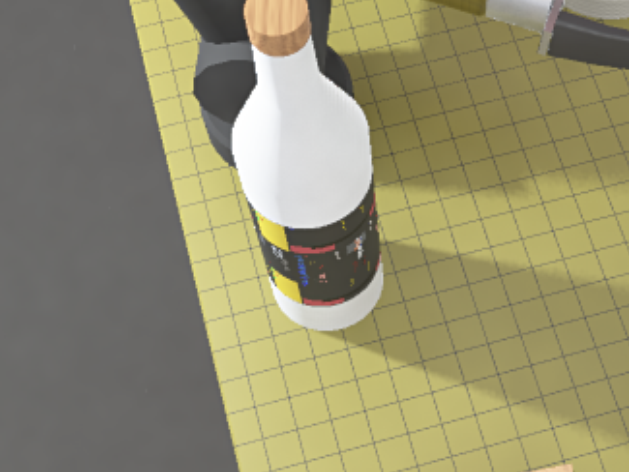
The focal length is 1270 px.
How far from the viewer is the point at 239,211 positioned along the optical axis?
0.906 metres

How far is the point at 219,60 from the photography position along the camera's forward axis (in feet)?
2.643

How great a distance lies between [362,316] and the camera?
0.857m

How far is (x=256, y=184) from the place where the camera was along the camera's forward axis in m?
0.699

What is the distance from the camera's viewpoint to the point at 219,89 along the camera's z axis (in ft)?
2.730

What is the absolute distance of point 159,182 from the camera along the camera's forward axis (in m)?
1.969

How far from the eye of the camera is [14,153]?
201.5 centimetres
